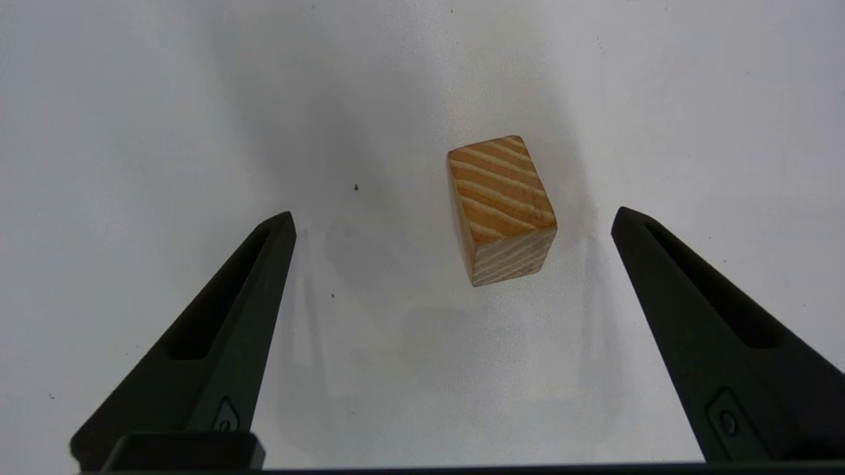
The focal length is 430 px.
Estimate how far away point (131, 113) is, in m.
0.122
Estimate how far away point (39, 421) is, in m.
0.145
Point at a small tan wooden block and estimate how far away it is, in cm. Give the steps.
Location: (509, 223)
Edge pixels: (460, 217), (549, 200)
Apparent size = √((549 − 460)² + (217 − 200)²) = 91 px
Physical size ≈ 2.6 cm
Depth = focal length × physical size / apparent size = 430 × 2.6 / 91 = 12.3 cm
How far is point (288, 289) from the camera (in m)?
0.143
